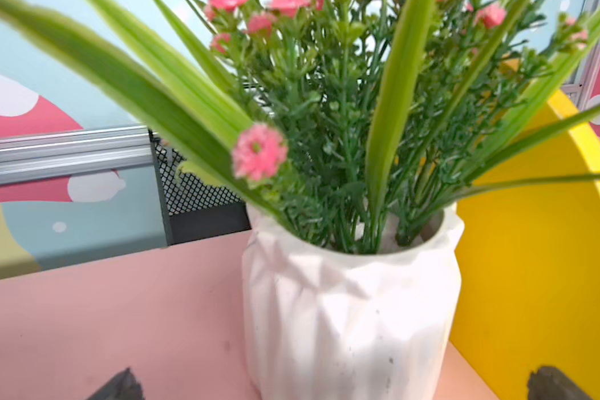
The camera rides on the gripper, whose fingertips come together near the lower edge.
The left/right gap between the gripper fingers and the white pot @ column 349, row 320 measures 5 millimetres to the right.
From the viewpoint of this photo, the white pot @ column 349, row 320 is 124 millimetres away.
